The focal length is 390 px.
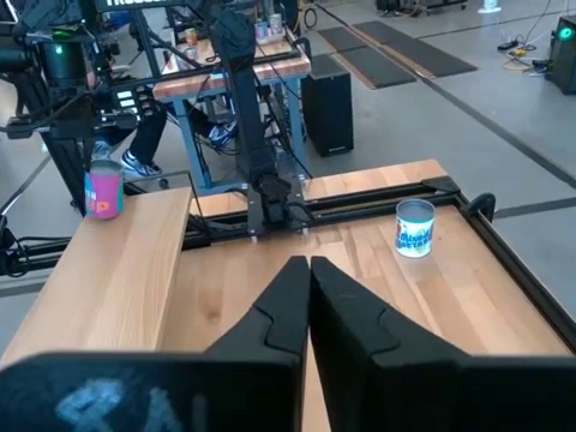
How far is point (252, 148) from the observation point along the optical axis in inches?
28.23

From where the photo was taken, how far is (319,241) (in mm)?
783

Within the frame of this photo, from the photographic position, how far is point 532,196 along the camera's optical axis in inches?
86.41

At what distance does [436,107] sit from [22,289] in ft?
10.79

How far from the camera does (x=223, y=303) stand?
2.237 feet

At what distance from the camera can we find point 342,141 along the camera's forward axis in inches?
111.34

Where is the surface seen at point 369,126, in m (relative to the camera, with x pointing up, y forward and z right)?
(0.719, 3.163, 0.646)

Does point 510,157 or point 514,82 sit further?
point 514,82

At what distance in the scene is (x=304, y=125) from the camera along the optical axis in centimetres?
295.4

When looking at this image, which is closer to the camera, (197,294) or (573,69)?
(197,294)

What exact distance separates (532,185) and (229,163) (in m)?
1.77

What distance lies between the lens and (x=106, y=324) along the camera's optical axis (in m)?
0.47

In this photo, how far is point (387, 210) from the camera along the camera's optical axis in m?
0.82

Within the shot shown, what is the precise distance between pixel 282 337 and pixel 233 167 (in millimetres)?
2409

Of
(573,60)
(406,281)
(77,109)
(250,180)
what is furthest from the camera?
(573,60)

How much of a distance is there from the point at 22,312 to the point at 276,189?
200.5 centimetres

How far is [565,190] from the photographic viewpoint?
2.21 metres

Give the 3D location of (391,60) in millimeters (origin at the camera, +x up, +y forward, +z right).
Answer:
(1730, 4376, 1149)

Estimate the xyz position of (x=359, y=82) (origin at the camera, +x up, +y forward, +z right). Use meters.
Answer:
(1.357, 3.978, 0.718)

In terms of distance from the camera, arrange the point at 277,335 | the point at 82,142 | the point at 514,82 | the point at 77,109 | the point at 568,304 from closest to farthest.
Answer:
the point at 277,335, the point at 77,109, the point at 82,142, the point at 568,304, the point at 514,82

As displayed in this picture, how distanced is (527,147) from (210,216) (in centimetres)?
251.5

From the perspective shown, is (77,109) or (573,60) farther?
(573,60)

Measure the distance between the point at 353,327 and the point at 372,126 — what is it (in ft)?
10.63
